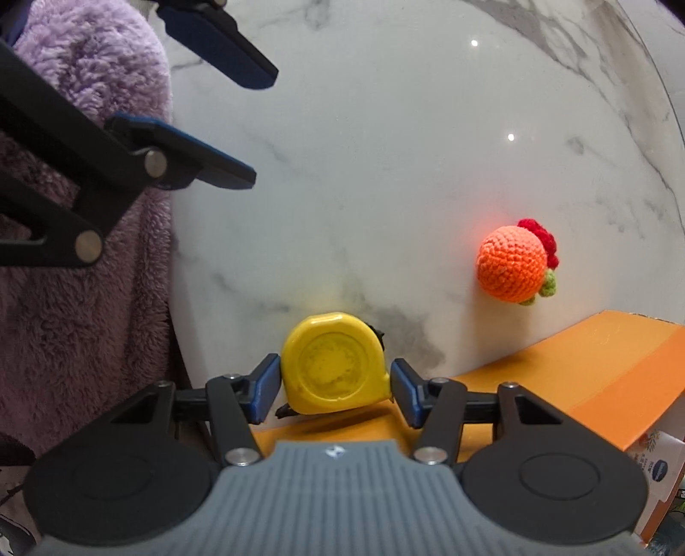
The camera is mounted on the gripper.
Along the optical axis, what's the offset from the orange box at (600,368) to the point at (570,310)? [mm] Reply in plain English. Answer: My estimate is 63 mm.
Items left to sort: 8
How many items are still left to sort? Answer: 8 items
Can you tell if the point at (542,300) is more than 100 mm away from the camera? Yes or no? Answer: Yes.
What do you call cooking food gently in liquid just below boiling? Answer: Simmering
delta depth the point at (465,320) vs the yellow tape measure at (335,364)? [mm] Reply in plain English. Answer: Something like 50 mm.
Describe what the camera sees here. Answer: A gripper holds a round yellow object between its two jaws above a white marble-patterned surface. A small orange crocheted item with red and green parts sits nearby, and an orange box is at the lower right. Fuzzy purple fabric and another black gripper are on the left.
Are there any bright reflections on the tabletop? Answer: Yes, two small bright spots.
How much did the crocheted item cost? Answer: I can't tell its price from a photo.
